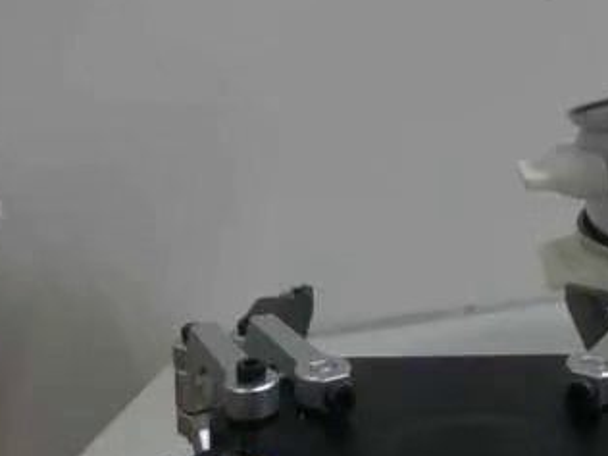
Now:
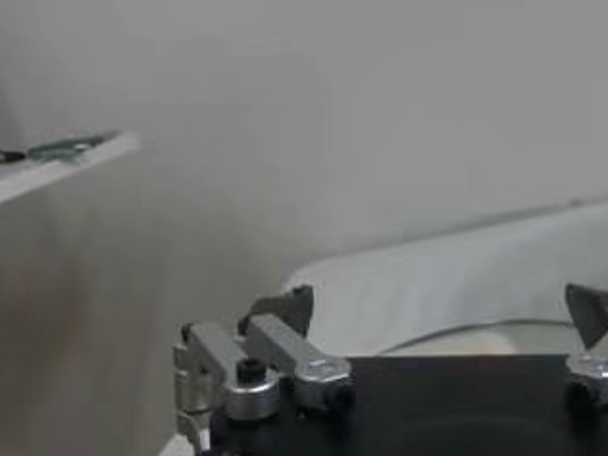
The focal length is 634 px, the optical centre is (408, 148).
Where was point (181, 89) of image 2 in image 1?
[64, 157]
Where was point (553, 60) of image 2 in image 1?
[453, 161]
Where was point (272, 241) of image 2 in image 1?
[145, 328]
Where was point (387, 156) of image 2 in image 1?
[278, 246]
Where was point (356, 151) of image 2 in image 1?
[246, 237]
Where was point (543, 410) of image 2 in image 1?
on the gripper
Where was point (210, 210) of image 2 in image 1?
[80, 290]
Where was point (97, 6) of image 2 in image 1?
out of view
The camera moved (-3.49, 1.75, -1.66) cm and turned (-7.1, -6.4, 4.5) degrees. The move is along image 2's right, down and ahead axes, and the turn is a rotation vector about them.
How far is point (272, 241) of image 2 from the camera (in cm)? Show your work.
Same point in image 1: (145, 328)
Lens distortion: small
Without the rotation = (145, 328) rotated by (7.1, 6.4, -4.5) degrees = (241, 257)
Parallax in x = 241 - 272 = -31 px
Pixels from centre = 241 - 408 = -167 px
Depth = (focal length * move right - pixels from centre * move ahead) / parallax = (634 * (-3.49) - (-167) * (-1.66)) / (-31) = (-2212.66 - 277.22) / (-31) = -2489.88 / (-31) = 80.3 cm
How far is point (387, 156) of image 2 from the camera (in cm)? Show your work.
Same point in image 1: (278, 246)
Lens distortion: small
Without the rotation = (278, 246) rotated by (7.1, 6.4, -4.5) degrees = (356, 173)
Parallax in x = 356 - 387 = -31 px
Pixels from centre = 356 - 408 = -52 px
Depth = (focal length * move right - pixels from centre * move ahead) / parallax = (634 * (-3.49) - (-52) * (-1.66)) / (-31) = (-2212.66 - 86.32) / (-31) = -2298.98 / (-31) = 74.2 cm
